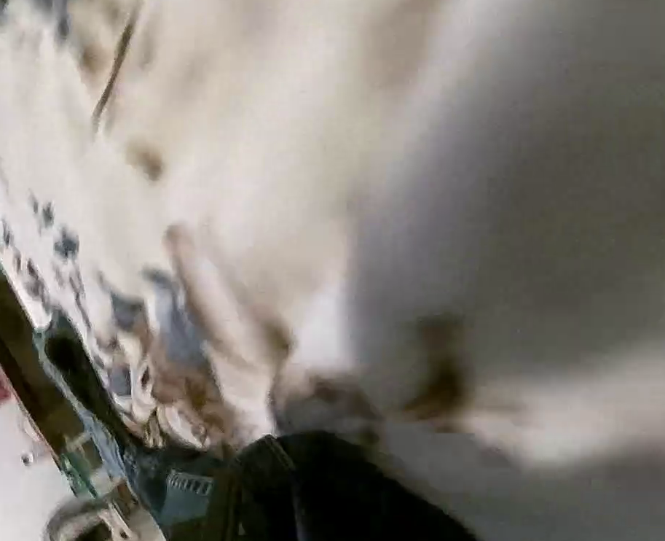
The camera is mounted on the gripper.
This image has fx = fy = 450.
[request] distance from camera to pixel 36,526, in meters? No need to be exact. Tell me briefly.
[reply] 1.8 m.
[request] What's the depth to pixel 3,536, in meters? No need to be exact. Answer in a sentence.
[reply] Pixel 3,536 sits about 1.7 m away.
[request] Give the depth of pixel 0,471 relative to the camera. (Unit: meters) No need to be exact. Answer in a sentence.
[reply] It's roughly 1.8 m from the lens.
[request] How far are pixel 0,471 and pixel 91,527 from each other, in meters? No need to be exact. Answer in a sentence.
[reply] That's roughly 0.6 m.
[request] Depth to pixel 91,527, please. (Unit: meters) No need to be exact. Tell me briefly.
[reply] About 1.9 m from the camera.
